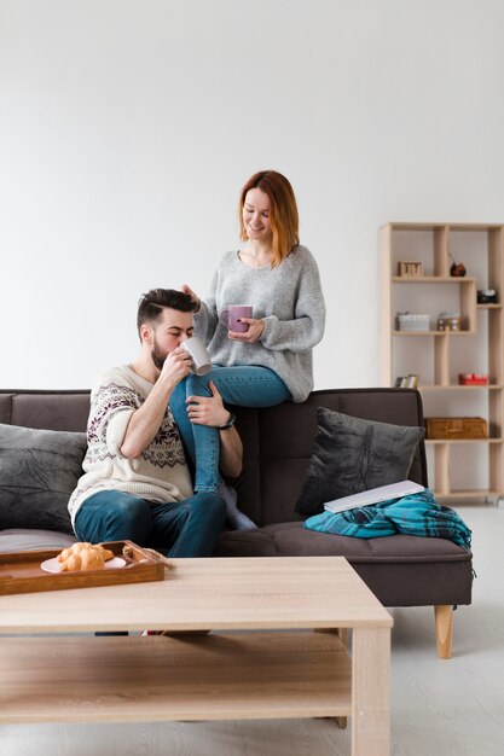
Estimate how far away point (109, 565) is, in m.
2.086
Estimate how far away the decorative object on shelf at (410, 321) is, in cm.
622.3
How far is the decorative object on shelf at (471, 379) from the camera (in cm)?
628.9
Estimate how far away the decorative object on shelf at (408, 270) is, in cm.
620.3
